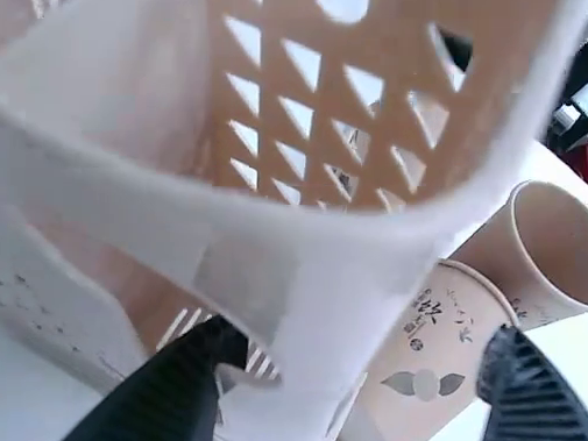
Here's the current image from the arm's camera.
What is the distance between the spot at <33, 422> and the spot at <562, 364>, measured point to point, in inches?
13.2 in
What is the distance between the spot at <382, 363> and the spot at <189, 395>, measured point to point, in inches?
5.8 in
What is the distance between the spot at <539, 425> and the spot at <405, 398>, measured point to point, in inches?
5.7 in
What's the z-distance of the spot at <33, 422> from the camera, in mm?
215 mm
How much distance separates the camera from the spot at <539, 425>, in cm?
8.8 cm
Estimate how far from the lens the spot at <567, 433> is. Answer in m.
0.086 m
